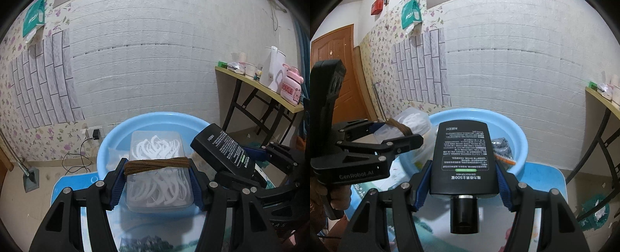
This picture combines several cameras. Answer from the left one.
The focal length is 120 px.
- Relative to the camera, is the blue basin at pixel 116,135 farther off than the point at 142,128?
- no
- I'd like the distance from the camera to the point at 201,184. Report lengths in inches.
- 3.0 inches from the camera.
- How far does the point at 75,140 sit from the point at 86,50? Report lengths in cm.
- Around 62.6 centimetres.
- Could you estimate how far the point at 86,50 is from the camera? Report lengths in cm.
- Close to 43.9 centimetres.
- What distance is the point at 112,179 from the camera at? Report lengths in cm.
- I'd say 8.0 centimetres.
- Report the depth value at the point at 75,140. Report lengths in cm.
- 73.9 centimetres or so.
